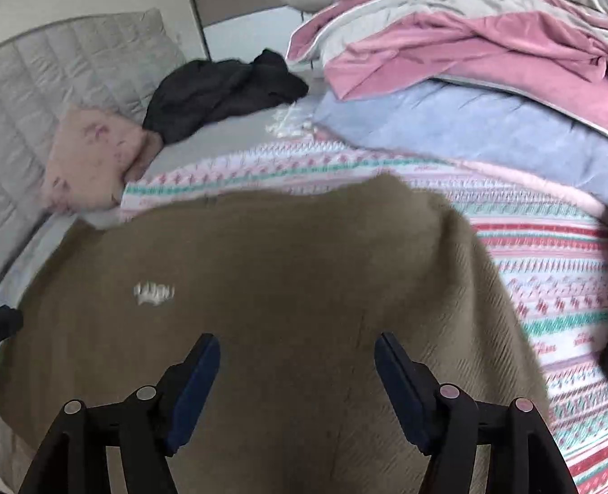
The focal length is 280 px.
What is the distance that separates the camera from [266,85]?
71.6cm

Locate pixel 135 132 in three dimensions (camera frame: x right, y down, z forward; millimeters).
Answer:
(-408, -288, 550)

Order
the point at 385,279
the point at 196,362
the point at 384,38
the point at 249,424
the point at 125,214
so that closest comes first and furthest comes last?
the point at 196,362 → the point at 249,424 → the point at 385,279 → the point at 384,38 → the point at 125,214

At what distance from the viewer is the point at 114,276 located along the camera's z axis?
0.841ft

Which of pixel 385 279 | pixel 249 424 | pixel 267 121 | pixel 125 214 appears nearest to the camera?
pixel 249 424

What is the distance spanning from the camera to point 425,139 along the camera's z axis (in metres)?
0.400

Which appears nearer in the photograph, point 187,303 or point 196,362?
point 196,362

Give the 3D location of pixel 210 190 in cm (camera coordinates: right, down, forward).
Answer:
(-15.7, -9.8, 44.8)

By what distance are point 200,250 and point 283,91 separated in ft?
2.153

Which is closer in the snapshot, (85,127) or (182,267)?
(182,267)

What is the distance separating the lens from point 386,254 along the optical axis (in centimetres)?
20.8

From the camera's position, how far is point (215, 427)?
14.4 cm

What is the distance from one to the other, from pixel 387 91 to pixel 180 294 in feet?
1.319

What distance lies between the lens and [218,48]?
1.627 m

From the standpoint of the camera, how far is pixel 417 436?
62mm

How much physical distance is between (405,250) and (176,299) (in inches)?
7.75

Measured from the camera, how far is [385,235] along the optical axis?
21.9cm

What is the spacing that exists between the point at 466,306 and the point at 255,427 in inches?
6.43

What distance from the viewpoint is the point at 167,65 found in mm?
1077

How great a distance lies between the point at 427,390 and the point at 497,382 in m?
0.101

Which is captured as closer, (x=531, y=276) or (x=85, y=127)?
(x=531, y=276)

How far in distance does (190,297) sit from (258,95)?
69.4 centimetres

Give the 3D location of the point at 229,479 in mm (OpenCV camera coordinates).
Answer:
(-43, 136, 117)
